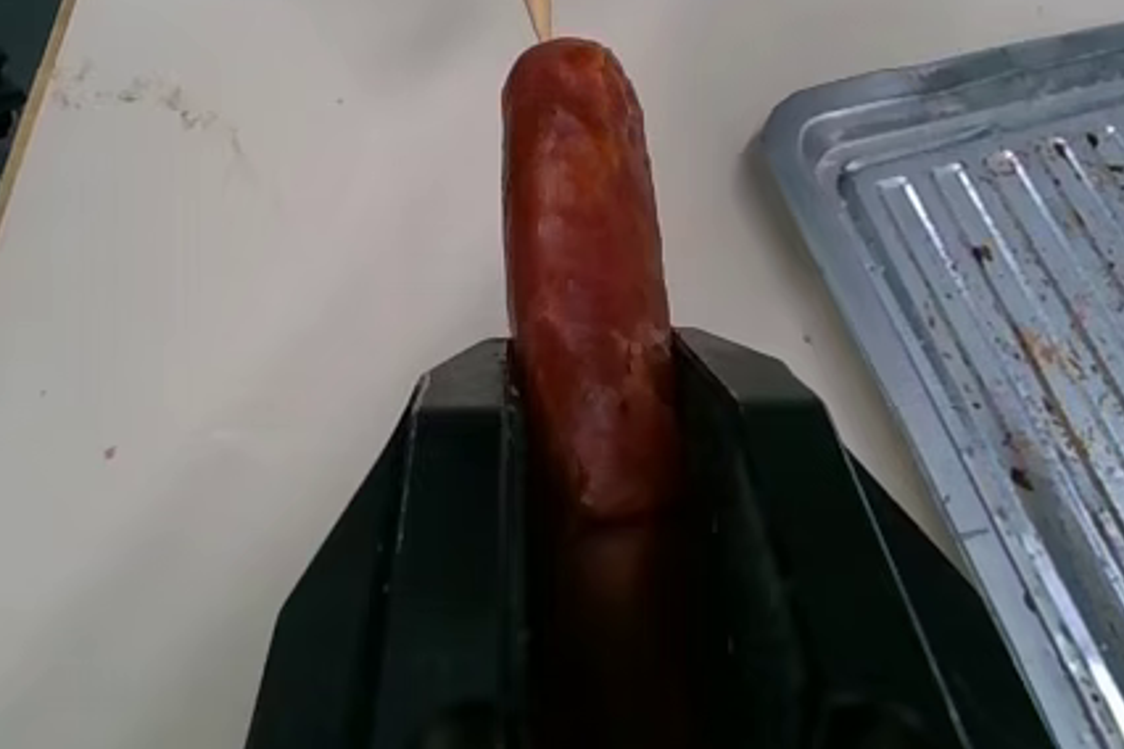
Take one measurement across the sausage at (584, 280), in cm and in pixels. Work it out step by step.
Real size ~ 1.4 cm
Edge pixels: (509, 290), (661, 271)
Size in the image = sqrt((661 - 509)**2 + (290 - 271)**2) = 153 px
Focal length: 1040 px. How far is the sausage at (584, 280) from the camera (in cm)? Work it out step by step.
Depth = focal length * real size / size in the image = 1040 * 1.4 / 153 = 9.5 cm
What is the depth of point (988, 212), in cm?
22.1
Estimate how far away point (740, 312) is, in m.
0.214
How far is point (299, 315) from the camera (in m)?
0.213
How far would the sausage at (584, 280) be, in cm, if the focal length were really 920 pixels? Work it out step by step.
Depth = focal length * real size / size in the image = 920 * 1.4 / 153 = 8.4 cm
